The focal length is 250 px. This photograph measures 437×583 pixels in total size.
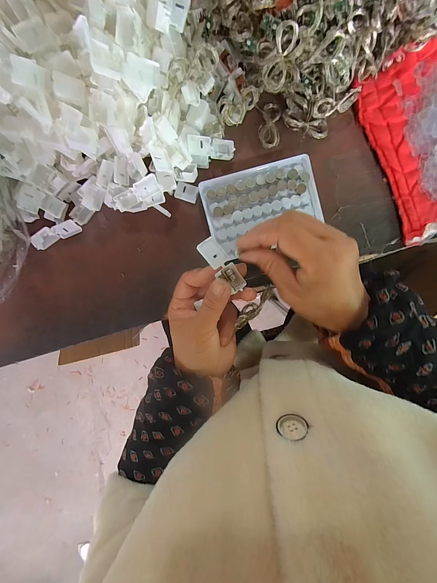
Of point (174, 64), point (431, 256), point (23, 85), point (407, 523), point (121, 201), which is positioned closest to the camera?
point (407, 523)

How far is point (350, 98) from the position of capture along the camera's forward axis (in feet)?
0.945

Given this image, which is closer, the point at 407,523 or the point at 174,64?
the point at 407,523

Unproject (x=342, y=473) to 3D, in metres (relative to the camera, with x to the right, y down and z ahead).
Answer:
(0.078, 0.115, 0.158)

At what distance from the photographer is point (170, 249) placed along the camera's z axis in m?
0.309

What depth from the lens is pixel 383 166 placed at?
30.1 centimetres

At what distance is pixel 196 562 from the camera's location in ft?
0.517

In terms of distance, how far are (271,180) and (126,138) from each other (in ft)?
0.524

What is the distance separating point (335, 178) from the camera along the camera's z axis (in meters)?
0.306

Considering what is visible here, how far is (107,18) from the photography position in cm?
21.7

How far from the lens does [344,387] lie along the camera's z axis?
211 mm

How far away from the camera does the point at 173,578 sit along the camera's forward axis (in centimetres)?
15.3

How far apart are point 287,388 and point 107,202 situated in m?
0.274

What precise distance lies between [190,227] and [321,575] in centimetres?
30.0

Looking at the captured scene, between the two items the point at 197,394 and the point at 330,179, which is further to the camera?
the point at 330,179

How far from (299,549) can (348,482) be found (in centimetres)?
4.6

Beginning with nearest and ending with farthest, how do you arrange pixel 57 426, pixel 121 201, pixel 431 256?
pixel 121 201
pixel 431 256
pixel 57 426

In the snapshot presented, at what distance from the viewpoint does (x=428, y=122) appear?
0.292 metres

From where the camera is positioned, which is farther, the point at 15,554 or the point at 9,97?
the point at 15,554

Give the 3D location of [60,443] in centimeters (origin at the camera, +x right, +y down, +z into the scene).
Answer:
(-67.6, 64.7, 107.0)

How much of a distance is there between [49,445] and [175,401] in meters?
1.203

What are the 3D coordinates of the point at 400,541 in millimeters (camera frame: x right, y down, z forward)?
(96, 131, 131)

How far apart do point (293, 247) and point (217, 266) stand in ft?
0.232
